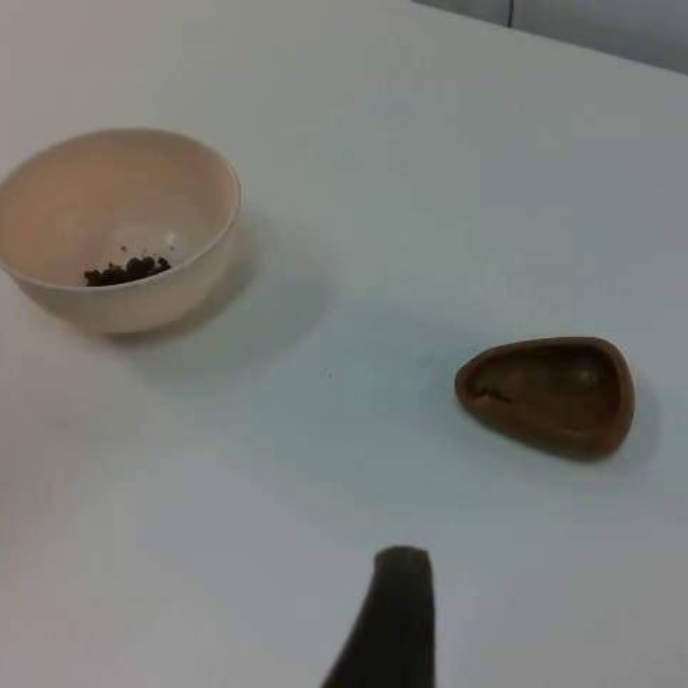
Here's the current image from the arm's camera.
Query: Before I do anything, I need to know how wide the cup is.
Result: 6.3 cm.
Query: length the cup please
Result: 9.1 cm.
